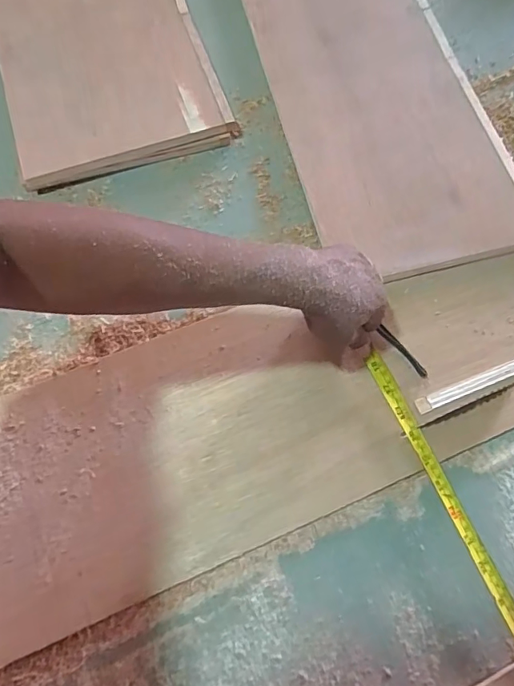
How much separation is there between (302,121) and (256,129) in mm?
63

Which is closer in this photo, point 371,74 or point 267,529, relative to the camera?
point 267,529

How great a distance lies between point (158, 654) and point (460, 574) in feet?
0.901

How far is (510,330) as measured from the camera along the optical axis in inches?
20.64

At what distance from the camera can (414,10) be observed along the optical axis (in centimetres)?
68.3

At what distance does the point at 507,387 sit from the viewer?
0.502 metres

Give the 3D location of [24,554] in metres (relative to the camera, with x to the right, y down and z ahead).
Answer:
(-0.207, 0.188, 0.476)

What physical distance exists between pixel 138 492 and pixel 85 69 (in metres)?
0.521

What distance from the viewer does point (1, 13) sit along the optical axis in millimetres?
679

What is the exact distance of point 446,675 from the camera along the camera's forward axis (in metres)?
0.437

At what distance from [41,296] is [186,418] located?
20.2 cm

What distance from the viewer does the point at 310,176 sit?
0.577 m

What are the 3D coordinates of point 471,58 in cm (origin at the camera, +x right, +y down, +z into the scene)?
(30.9, -40.8, 66.9)

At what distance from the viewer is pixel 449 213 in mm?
561

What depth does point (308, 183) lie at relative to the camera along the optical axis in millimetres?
574

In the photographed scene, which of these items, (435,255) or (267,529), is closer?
(267,529)

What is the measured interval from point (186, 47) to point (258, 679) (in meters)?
0.713

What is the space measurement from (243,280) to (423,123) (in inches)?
15.34

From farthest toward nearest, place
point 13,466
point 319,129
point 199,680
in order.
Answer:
point 319,129, point 13,466, point 199,680

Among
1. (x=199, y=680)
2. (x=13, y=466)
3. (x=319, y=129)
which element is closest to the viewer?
(x=199, y=680)

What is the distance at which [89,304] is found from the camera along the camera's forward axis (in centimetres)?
37.2

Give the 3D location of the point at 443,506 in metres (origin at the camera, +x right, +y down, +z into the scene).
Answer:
(0.178, 0.154, 0.472)

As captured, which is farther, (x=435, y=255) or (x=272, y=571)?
(x=435, y=255)
